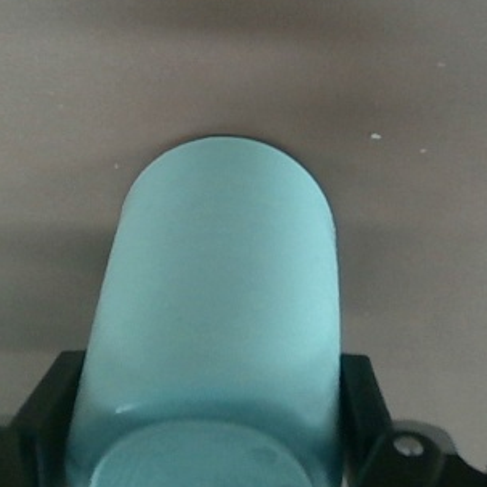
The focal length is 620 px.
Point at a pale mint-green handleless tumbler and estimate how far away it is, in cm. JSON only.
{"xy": [208, 441], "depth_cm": 11.3}
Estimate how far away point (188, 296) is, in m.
0.129
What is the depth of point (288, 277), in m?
0.140
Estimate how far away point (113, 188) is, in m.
0.187
